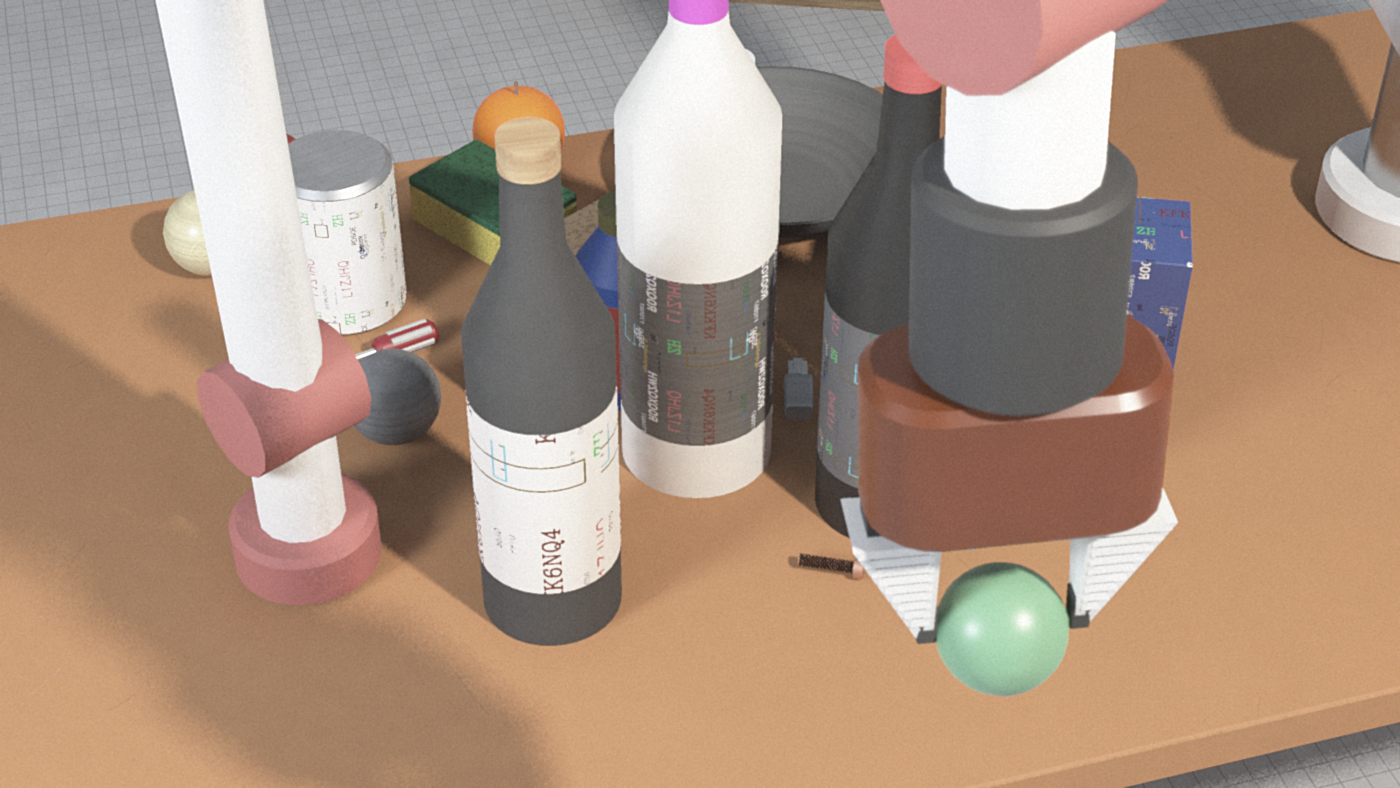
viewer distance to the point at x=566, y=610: 117 centimetres
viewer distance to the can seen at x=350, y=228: 133 centimetres
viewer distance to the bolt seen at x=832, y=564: 122 centimetres
